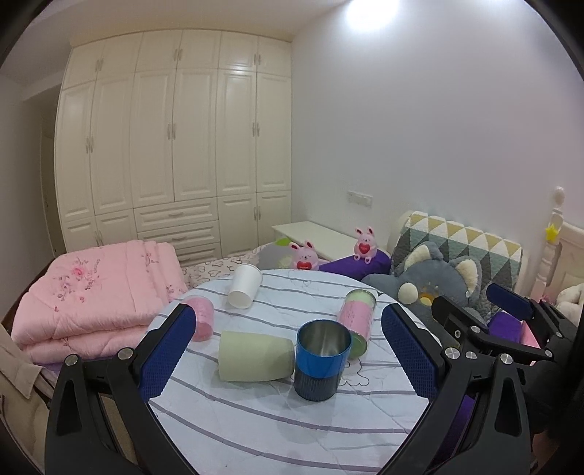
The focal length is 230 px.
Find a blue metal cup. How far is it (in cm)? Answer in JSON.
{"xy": [321, 360], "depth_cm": 21.8}
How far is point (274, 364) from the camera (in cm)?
26.7
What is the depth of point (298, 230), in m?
1.829
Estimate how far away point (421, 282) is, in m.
0.785
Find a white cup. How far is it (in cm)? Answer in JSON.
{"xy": [245, 287], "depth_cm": 45.6}
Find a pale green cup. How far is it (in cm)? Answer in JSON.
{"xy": [256, 356], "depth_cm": 26.7}
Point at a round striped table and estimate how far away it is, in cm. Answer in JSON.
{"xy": [277, 431], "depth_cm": 20.2}
